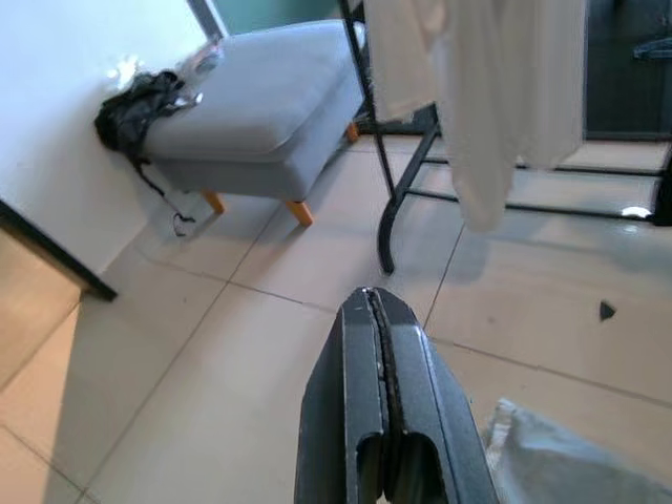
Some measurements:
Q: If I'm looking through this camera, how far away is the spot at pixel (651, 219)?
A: 31.8 inches.
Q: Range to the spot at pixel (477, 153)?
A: 26.9 inches.
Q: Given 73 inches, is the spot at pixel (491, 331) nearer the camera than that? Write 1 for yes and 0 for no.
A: 1
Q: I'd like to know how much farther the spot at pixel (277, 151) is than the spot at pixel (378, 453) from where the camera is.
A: 33.4 inches.
